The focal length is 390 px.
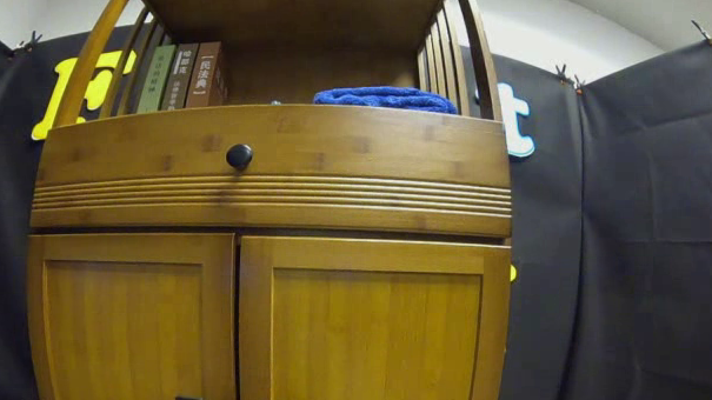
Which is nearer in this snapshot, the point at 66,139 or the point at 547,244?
the point at 66,139

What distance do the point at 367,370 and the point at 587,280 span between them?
2.759 feet

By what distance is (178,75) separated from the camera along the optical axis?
1.974 ft

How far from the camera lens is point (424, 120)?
0.40m

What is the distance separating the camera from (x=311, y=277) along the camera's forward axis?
35.0 cm

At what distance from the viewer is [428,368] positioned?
335 millimetres

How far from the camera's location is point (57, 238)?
1.093 ft

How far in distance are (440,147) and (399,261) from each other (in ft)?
0.48

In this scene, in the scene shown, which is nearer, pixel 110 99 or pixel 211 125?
pixel 211 125

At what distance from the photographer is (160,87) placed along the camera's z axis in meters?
0.58

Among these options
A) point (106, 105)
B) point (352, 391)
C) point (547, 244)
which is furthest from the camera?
point (547, 244)

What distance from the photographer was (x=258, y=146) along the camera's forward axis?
37.8cm

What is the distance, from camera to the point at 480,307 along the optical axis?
1.164 ft

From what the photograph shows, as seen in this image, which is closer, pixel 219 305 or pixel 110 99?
pixel 219 305

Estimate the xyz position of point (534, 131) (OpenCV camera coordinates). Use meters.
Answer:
(0.524, -0.254, 1.018)

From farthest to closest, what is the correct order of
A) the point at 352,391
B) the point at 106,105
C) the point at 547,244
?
the point at 547,244 → the point at 106,105 → the point at 352,391

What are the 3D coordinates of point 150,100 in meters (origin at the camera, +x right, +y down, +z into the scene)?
(-0.350, -0.217, 0.573)

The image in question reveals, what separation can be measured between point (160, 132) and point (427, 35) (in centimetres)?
63.3

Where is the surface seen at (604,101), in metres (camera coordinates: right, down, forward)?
(0.748, -0.386, 0.939)

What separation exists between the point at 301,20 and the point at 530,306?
960 millimetres

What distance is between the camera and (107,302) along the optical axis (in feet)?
1.06

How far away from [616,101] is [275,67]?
933 millimetres

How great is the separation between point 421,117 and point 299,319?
0.27m
